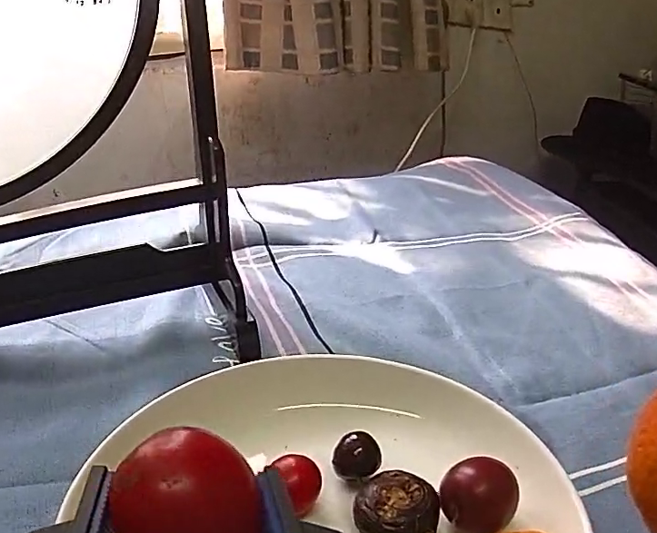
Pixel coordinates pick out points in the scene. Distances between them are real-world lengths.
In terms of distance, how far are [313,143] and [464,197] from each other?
1.831 ft

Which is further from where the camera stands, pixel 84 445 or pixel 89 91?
pixel 89 91

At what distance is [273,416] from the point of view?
315 millimetres

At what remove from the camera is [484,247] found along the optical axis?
560 millimetres

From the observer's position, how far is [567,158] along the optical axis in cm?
123.3

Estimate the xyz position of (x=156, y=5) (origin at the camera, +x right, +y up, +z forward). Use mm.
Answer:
(-106, 183, 343)

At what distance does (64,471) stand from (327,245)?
33.6 centimetres

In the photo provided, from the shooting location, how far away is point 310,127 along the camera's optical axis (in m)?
1.151

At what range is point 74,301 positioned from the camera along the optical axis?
38.3 centimetres

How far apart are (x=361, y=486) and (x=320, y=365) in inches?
3.16

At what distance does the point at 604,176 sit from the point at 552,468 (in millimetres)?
1127

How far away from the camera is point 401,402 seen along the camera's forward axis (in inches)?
12.80

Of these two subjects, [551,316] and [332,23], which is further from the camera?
[332,23]

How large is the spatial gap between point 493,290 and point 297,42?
59.7cm

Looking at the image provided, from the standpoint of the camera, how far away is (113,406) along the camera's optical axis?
0.337 meters

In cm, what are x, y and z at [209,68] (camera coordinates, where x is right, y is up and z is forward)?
(-7.5, 13.7, 36.2)

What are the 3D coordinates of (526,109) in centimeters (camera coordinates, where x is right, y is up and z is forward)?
(50.4, 39.1, 129.3)

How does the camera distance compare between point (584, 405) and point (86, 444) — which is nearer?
point (86, 444)

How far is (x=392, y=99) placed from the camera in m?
1.175

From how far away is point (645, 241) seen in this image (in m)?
1.053

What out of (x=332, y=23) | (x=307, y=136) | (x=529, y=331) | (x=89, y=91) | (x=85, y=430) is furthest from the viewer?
(x=307, y=136)

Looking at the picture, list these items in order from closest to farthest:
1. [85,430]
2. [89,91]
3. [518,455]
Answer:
[518,455] < [85,430] < [89,91]

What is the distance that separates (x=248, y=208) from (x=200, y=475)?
0.530 m
